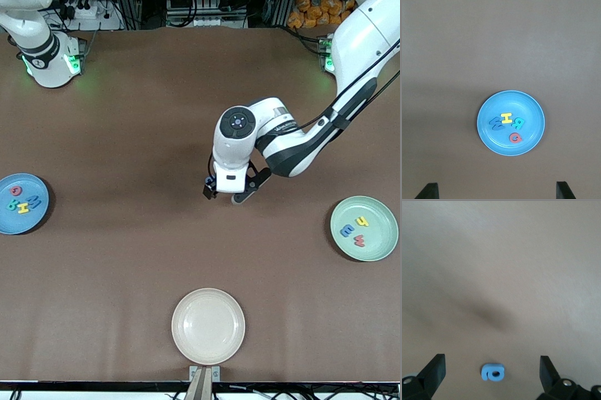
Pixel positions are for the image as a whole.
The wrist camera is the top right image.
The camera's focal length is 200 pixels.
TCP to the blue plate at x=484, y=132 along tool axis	43.0 cm
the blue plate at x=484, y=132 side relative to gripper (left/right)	left
